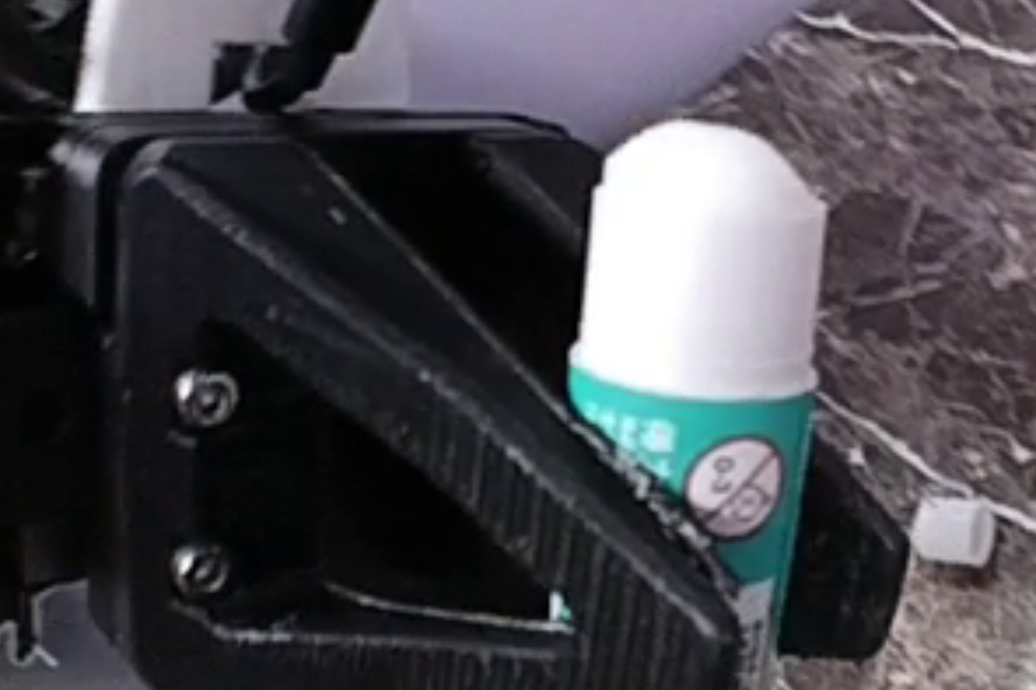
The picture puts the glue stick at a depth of 10 centimeters.
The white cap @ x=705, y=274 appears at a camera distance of 10 centimeters.
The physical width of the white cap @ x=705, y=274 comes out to 2 centimeters.
